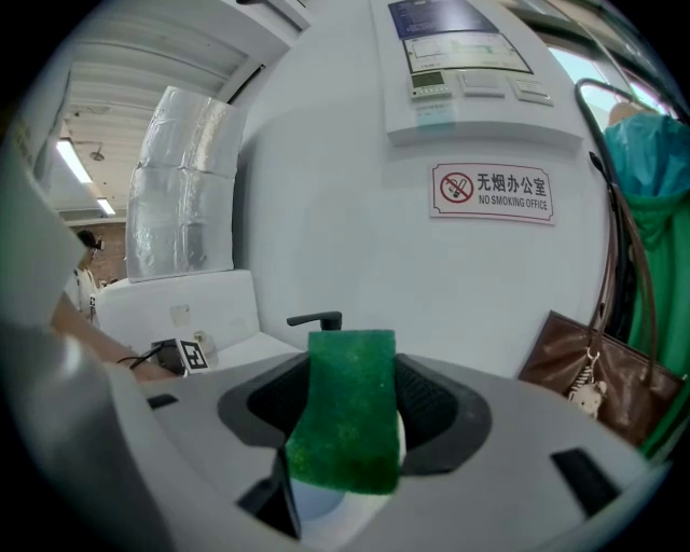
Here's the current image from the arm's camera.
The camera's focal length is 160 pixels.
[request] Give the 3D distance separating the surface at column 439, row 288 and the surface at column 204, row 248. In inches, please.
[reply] 26.8 inches.
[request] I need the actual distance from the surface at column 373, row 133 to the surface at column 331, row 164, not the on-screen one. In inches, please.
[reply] 5.3 inches.
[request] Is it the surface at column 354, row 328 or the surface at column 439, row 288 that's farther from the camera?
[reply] The surface at column 354, row 328.
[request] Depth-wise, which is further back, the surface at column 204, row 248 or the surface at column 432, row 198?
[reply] The surface at column 204, row 248.
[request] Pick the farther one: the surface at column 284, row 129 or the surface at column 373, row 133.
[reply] The surface at column 284, row 129.
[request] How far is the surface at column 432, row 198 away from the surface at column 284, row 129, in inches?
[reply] 23.4 inches.
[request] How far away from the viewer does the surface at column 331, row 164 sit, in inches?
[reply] 15.1 inches.
